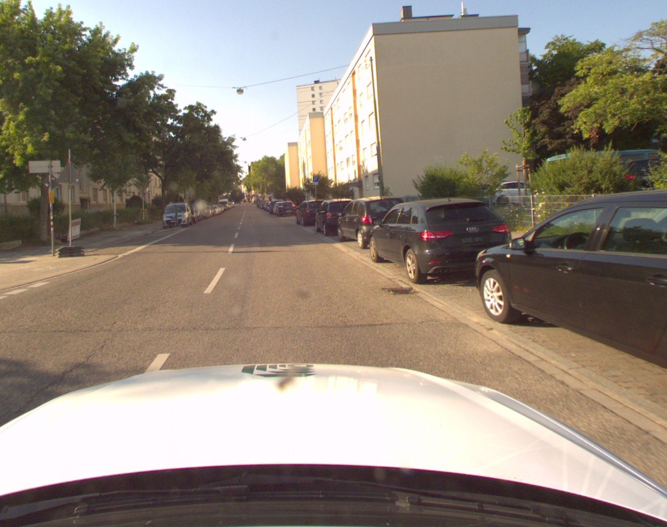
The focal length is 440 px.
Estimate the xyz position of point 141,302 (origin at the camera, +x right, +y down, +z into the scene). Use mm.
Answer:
(-3133, 629, 6887)

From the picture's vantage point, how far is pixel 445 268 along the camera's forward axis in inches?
302

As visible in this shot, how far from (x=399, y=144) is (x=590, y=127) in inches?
1000

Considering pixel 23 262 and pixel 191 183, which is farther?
pixel 191 183

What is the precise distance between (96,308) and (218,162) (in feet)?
127

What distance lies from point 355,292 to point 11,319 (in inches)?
208

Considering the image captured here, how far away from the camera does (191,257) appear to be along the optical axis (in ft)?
41.7

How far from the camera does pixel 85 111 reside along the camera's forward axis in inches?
679

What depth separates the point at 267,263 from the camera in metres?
11.5

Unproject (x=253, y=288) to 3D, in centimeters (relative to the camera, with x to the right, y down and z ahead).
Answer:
(-152, 44, 806)

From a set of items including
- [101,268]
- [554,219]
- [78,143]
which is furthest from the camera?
[78,143]

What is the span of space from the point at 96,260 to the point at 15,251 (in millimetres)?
7500

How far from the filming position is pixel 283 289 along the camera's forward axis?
803 centimetres

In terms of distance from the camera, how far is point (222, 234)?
2226 cm

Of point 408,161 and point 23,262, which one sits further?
point 408,161

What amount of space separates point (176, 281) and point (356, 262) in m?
4.50

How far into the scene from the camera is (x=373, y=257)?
1095 centimetres

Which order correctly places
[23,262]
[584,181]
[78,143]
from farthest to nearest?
[78,143] > [584,181] > [23,262]

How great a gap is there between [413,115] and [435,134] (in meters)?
2.46

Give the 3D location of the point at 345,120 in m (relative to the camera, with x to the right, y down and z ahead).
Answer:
(1.37, -17.67, 54.02)

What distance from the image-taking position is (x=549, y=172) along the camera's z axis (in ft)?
50.3

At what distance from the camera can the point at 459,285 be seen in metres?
8.12
